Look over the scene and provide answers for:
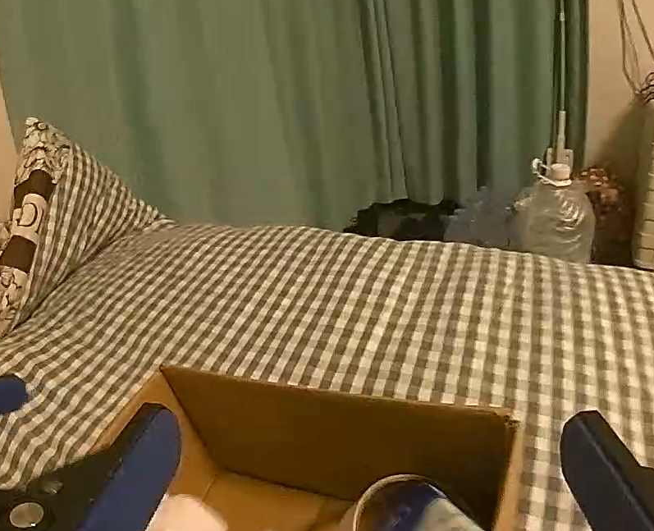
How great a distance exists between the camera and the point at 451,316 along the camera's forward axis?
45.0 cm

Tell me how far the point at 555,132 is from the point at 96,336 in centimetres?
191.6

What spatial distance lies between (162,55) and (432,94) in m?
1.309

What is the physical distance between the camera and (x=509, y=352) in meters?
0.397

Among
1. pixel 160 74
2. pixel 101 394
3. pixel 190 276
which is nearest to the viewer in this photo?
pixel 101 394

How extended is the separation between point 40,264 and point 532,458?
0.562 meters

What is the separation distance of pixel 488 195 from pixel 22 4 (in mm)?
1793

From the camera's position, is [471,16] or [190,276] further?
[471,16]

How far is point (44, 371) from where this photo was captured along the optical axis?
17.76 inches

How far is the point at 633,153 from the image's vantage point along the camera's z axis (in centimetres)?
171.8

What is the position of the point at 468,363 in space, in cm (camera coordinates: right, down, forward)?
(11.3, 8.0, 39.4)

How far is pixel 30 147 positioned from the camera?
1.860 feet

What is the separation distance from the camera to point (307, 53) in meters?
1.626

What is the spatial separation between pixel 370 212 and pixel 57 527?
2208 mm

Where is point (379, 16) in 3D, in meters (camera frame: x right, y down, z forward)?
(0.202, -1.037, 1.928)

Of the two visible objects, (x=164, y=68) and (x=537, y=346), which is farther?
(x=164, y=68)

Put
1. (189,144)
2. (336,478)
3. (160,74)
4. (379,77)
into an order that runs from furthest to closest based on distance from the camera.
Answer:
(379,77) → (189,144) → (160,74) → (336,478)

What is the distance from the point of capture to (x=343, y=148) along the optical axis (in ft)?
6.516

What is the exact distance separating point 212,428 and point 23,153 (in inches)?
18.92

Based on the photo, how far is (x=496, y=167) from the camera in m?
2.039

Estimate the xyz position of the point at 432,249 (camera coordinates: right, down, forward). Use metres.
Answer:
(0.119, -0.018, 0.562)

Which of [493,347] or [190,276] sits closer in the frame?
[493,347]

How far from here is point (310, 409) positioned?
26.7 cm
